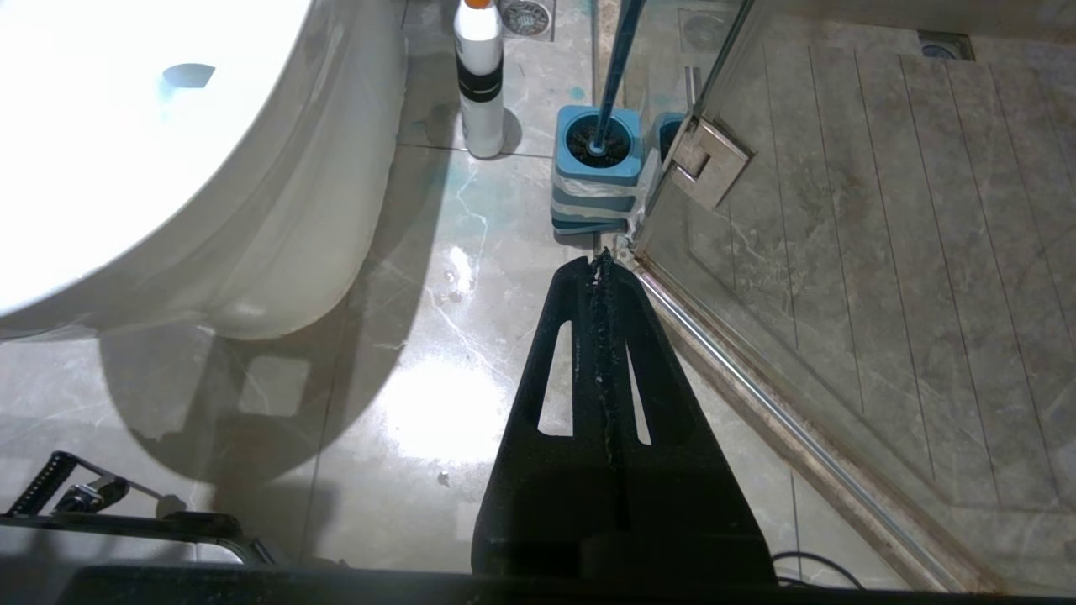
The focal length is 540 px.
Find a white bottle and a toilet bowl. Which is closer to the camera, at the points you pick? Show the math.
White bottle: at (480, 47), depth ≈ 62.3 cm
Toilet bowl: at (158, 253), depth ≈ 33.9 cm
Depths: 33.9 < 62.3
Closer: toilet bowl
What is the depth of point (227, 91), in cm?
36.0
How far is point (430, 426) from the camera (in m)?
0.682
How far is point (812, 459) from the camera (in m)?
0.636
